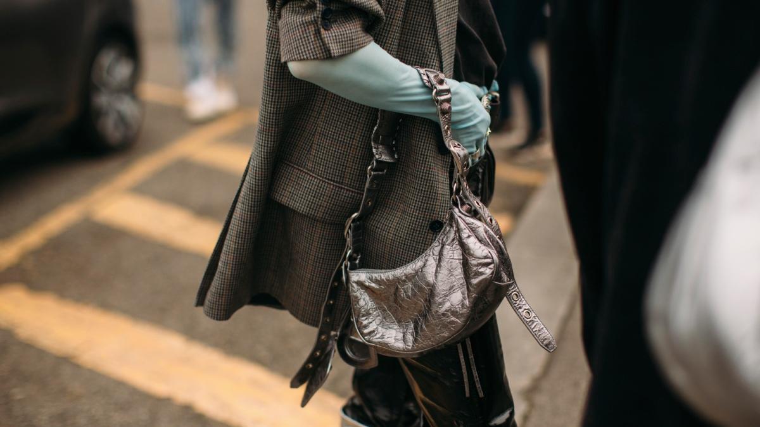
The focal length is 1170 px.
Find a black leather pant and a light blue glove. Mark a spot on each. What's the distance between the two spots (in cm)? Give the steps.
Black leather pant: pixel (437, 388), depth ≈ 174.2 cm
Light blue glove: pixel (396, 90), depth ≈ 159.8 cm
Offset in the image plane ≈ 43.4 cm
Depth offset = 174.2 − 159.8 = 14.4 cm
Straight-line distance = √(offset in the image plane² + depth offset²) = √(43.4² + 14.4²) = 45.7 cm
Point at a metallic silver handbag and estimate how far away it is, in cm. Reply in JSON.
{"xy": [421, 282], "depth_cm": 162.5}
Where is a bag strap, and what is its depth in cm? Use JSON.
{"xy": [373, 181], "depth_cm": 166.6}
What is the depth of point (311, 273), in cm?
177.0
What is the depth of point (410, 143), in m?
1.680
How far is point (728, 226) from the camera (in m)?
1.078
